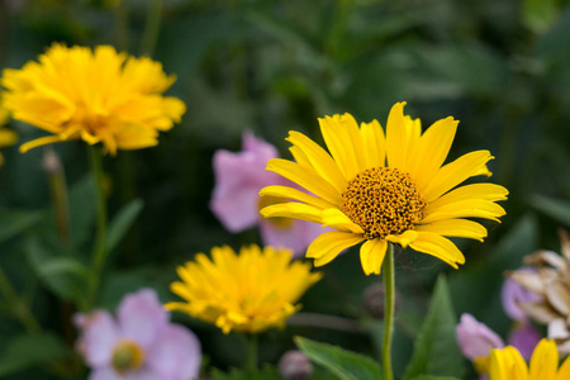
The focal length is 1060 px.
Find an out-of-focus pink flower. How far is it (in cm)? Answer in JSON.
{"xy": [248, 200], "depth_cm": 47.4}
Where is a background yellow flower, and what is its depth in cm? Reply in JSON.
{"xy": [242, 288], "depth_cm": 37.9}
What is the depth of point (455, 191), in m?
0.331
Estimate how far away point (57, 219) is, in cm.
50.4
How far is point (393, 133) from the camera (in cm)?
33.6
